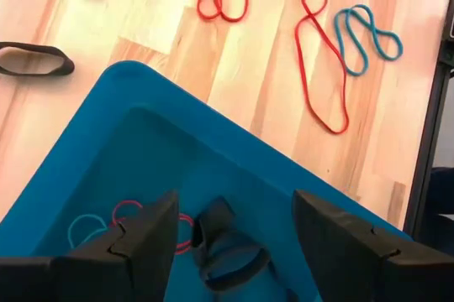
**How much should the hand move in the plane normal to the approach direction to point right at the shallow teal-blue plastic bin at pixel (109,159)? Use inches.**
3.6in to the left / 0.9in down

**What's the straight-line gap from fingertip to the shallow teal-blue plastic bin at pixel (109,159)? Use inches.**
5.5in

